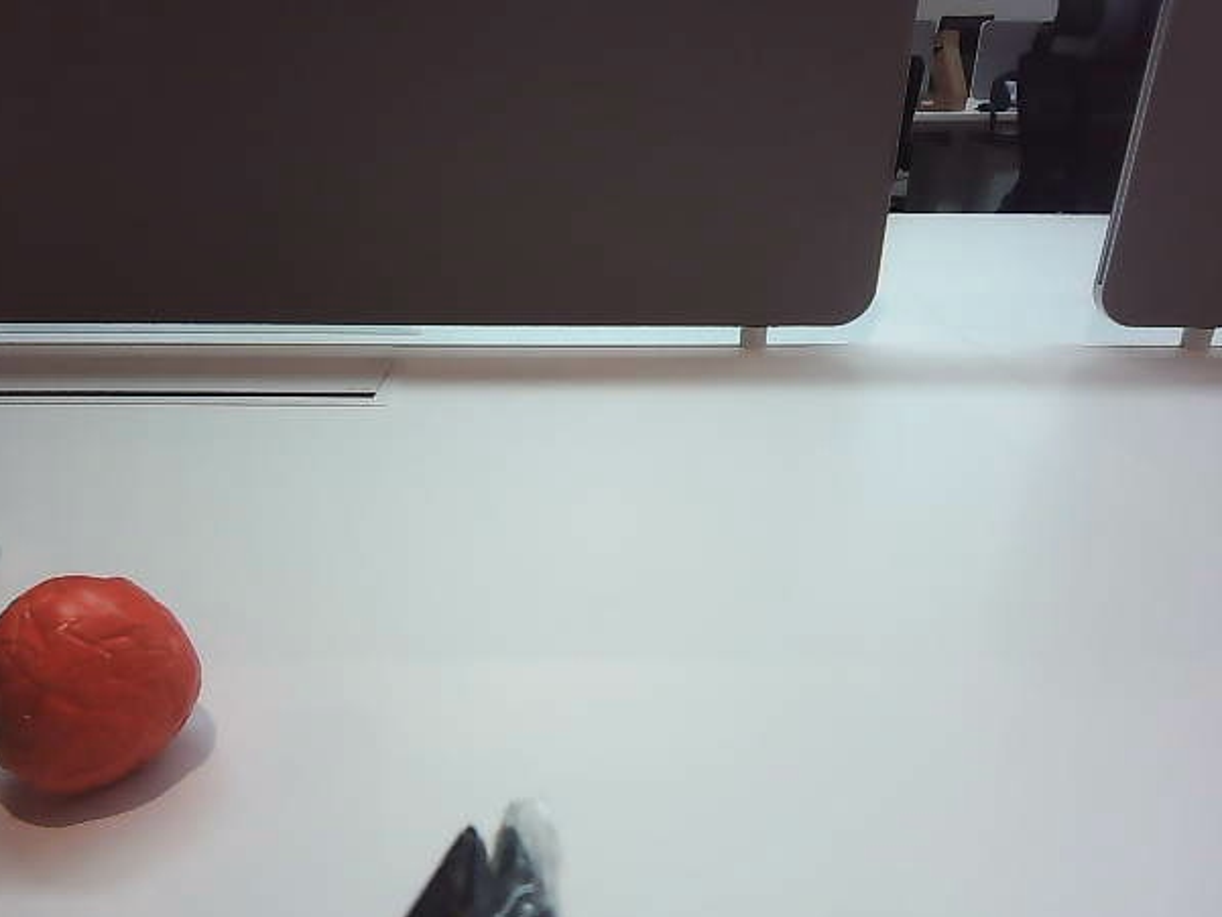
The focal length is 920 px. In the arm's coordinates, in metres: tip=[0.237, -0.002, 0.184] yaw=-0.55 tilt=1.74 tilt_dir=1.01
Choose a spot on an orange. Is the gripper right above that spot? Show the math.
Orange: at (76, 680)
Where the gripper would land: below the image
Gap right in the image ≈ -0.162 m
Gap up in the image ≈ 0.182 m
Image right, in the arm's axes = (cos(yaw), sin(yaw)) = (cos(-0.55), sin(-0.55)) = (0.853, -0.523)
Image up, in the arm's axes = (-sin(yaw), cos(yaw)) = (0.523, 0.853)
Move = gap right · image right + gap up · image up = -0.162 · (0.853, -0.523) + 0.182 · (0.523, 0.853) = (-0.043, 0.240) m
New position = tip + move = (0.237, -0.002) + (-0.043, 0.240) = (0.194, 0.238) m
Distance to move = √((-0.043)² + 0.240²) = 0.244 m
Lined up (within 0.02 m)? 0.244 ≥ 0.02, so no
